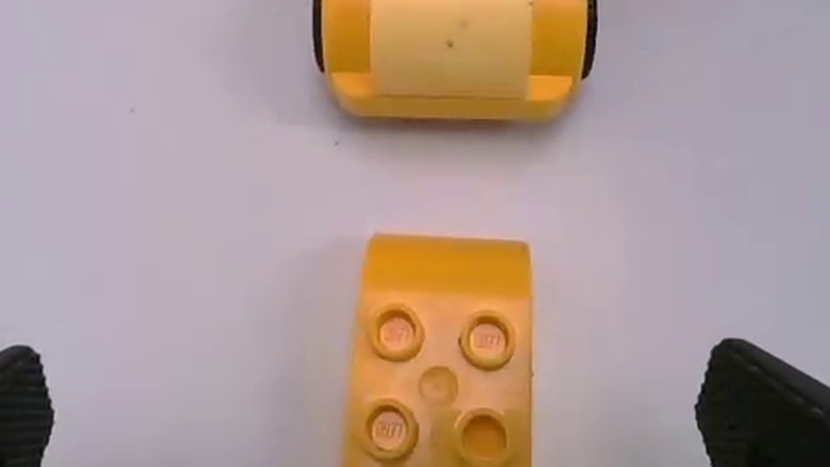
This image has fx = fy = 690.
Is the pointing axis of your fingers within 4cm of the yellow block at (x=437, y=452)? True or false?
True
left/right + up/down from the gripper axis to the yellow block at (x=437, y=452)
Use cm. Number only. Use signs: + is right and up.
(1.0, -2.2)
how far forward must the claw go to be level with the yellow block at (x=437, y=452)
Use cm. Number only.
0.6
